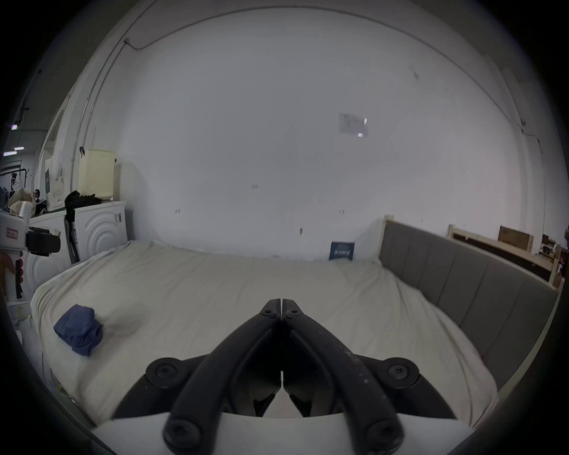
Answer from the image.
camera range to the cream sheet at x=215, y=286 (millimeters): 676
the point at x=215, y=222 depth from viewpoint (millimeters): 1176
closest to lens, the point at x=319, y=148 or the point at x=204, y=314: point at x=204, y=314
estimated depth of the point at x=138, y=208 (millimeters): 1198
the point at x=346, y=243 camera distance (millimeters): 1158
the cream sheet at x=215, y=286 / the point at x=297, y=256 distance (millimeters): 652
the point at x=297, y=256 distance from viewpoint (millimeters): 1189
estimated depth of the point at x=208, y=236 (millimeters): 1197
